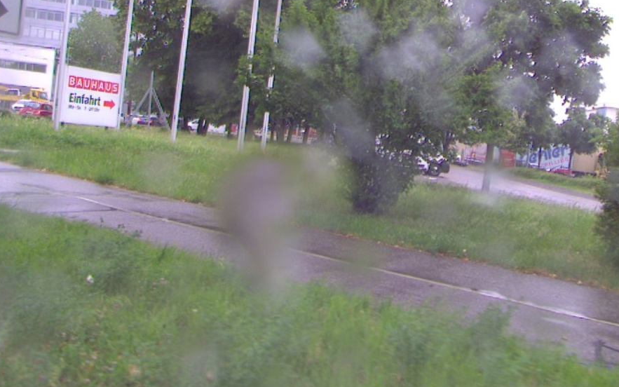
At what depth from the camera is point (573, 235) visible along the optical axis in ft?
39.8

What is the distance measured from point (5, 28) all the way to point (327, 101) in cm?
533

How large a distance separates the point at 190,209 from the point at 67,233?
4094 millimetres

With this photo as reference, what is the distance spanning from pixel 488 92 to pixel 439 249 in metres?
3.09

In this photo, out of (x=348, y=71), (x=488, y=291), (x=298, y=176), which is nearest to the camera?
(x=488, y=291)

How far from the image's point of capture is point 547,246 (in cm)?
1114

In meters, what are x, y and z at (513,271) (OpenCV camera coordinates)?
(2.77, 1.02, 9.16)

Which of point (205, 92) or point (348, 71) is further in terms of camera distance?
point (205, 92)

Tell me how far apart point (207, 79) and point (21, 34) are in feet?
139

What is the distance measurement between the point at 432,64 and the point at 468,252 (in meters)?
4.41

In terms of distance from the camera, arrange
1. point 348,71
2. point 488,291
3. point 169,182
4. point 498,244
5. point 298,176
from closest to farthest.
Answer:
point 488,291
point 498,244
point 348,71
point 169,182
point 298,176

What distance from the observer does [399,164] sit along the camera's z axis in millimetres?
13643

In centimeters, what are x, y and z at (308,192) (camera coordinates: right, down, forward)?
(1, -3, 1627)

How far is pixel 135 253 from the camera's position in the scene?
738 centimetres

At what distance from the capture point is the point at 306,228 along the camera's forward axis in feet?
37.6

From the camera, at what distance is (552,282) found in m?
8.79

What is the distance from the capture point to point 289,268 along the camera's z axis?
7.97 meters

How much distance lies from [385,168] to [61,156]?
8730 mm

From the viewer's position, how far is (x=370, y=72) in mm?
12172

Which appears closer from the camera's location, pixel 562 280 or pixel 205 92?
pixel 562 280

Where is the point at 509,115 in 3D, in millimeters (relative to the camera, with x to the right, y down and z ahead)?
(4027, -1515, 13470)

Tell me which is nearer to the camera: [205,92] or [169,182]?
[169,182]

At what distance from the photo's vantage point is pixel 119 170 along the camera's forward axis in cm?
1650
